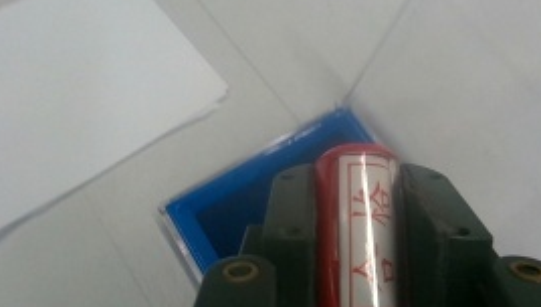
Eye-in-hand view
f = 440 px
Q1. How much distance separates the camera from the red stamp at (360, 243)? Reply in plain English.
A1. Depth: 0.086 m.

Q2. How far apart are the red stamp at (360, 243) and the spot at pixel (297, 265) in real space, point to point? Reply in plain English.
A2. Around 0.017 m.

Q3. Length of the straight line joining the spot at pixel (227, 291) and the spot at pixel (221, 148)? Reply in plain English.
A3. Around 0.129 m.

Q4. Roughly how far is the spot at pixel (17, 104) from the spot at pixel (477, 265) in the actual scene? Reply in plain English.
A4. About 0.203 m, straight-line.

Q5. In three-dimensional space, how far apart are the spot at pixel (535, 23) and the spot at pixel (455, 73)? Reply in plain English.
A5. 0.058 m

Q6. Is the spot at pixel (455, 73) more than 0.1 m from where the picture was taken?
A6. yes

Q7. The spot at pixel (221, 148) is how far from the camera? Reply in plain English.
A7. Close to 0.193 m.

